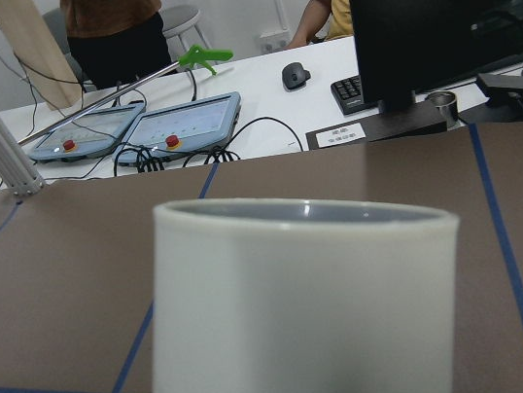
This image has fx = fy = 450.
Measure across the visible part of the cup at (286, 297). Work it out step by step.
Actual size: about 10.7 cm
Opposite edges: (156, 297), (453, 299)
Size in the image = sqrt((453 - 156)^2 + (299 - 297)^2) = 297 px
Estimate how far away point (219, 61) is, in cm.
147.5
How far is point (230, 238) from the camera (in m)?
0.133
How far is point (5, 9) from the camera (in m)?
1.376
